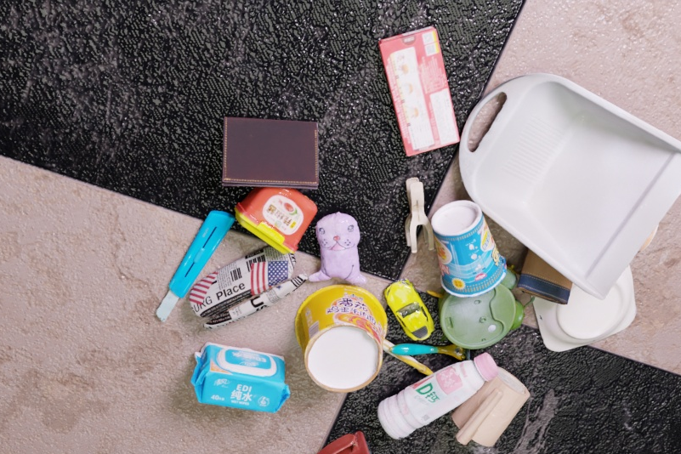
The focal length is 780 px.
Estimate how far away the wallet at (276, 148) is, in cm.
100.1
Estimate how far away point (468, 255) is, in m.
1.036
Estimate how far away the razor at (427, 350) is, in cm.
120.9
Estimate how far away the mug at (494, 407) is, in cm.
122.8
